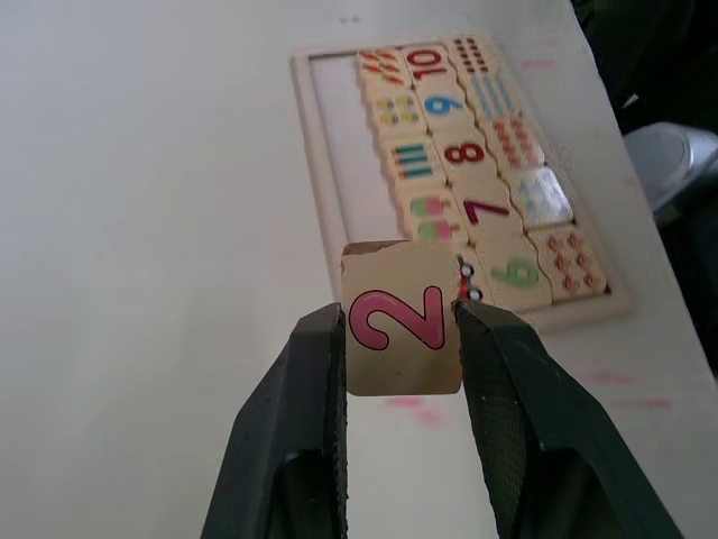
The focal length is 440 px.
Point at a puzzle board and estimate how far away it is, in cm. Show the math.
Position in the image: (427, 148)
Edge pixels: (317, 211), (561, 167)
Size in pixels = √((561 − 317)² + (211 − 167)²) = 248 px
Physical size ≈ 13.3 cm
Distance = focal length × physical size / size in pixels = 440 × 13.3 / 248 = 23.6 cm
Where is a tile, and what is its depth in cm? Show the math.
Position in the image: (567, 258)
Edge pixels: (555, 228), (583, 296)
Size in pixels = √((583 − 555)² + (296 − 228)²) = 74 px
Physical size ≈ 3.5 cm
Distance = focal length × physical size / size in pixels = 440 × 3.5 / 74 = 20.8 cm
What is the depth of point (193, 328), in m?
0.189
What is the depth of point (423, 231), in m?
0.211
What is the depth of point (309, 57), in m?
0.270
